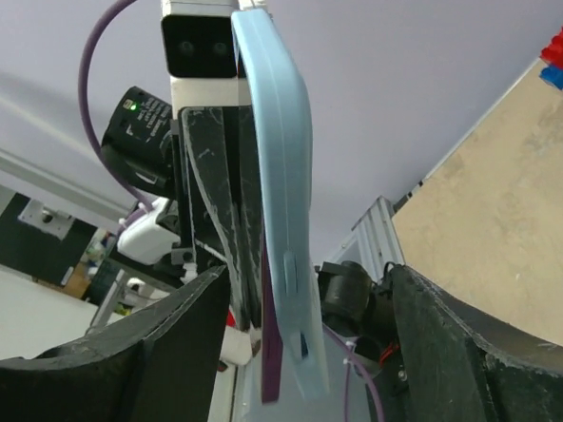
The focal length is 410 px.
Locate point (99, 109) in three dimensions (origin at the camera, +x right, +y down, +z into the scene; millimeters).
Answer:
(-350, -195, 827)

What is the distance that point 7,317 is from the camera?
2681 millimetres

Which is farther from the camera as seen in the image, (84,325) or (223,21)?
(84,325)

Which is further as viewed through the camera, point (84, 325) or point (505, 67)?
point (84, 325)

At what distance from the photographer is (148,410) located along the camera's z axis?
80 millimetres

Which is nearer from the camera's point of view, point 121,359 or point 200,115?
point 121,359

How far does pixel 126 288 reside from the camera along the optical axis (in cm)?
124.4

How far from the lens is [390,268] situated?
667mm

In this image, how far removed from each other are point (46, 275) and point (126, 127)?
1.055m

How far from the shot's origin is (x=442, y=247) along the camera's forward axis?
59.2cm

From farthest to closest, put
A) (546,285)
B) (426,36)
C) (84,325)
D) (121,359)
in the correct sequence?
(84,325)
(426,36)
(546,285)
(121,359)

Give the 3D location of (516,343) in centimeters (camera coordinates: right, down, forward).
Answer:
(4.5, 2.5, 7.4)

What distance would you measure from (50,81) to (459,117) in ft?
2.498

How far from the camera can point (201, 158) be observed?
225 millimetres

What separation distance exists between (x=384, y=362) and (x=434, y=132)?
1.339ft

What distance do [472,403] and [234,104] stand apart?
0.212 metres

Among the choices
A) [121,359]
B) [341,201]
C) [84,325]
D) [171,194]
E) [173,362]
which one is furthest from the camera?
[84,325]

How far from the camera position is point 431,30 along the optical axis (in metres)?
0.634

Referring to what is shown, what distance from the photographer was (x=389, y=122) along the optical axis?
72.5 cm

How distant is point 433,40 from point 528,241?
35.8 cm

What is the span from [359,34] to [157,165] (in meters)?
0.470

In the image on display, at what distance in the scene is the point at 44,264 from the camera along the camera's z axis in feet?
3.854

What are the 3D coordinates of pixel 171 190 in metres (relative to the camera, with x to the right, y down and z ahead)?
(-0.087, -0.016, 0.337)
